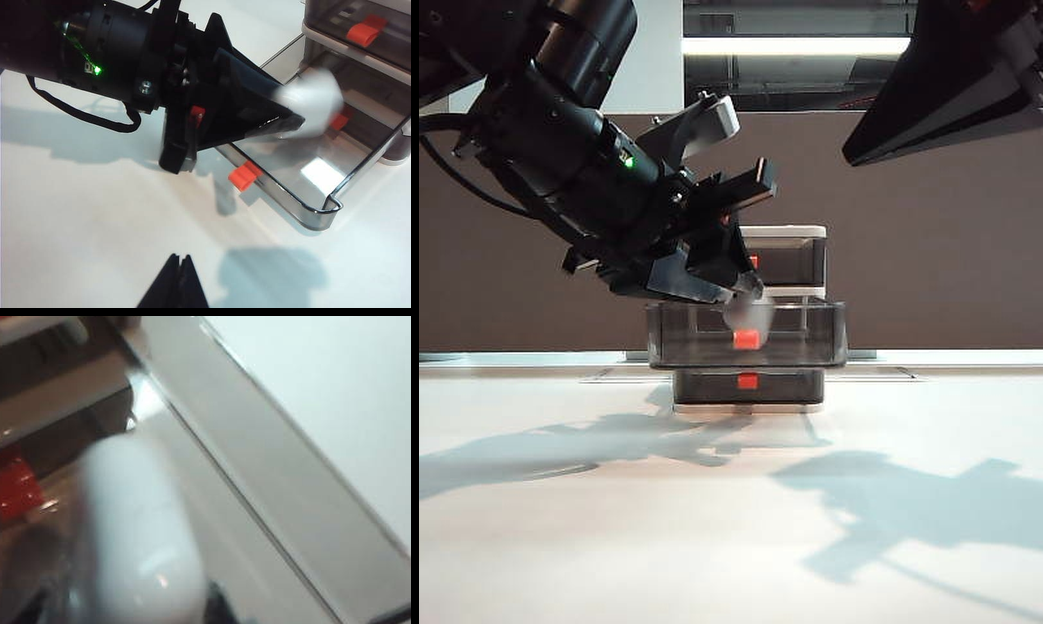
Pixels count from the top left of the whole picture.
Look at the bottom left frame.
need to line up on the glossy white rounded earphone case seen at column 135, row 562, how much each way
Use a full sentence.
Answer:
The horizontal and vertical correction to target the glossy white rounded earphone case seen at column 135, row 562 is 0.2 cm right and 1.5 cm up.
